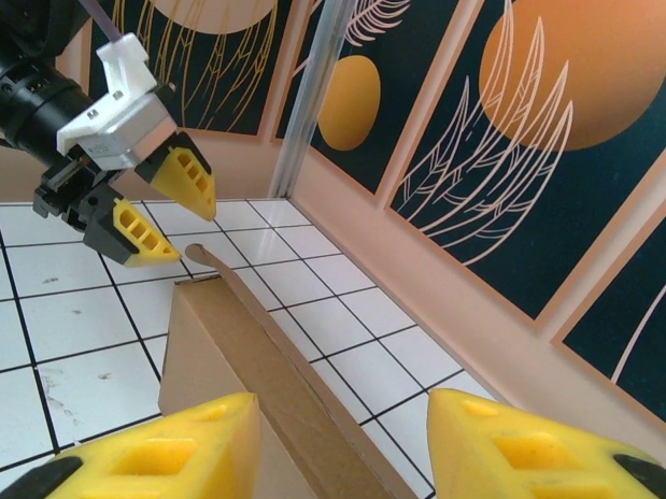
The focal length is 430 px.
- Give me the depth of the paper box located at <206, 338>.
1) 14.3 cm
2) 30.6 cm
- 2)
- camera to the spot at <442, 127> longer than camera to the spot at <169, 275>?
1) No
2) Yes
- 2)
- Quick one: depth of the spot at <241, 76>?
1) 77.2 cm
2) 125.9 cm
- 1)
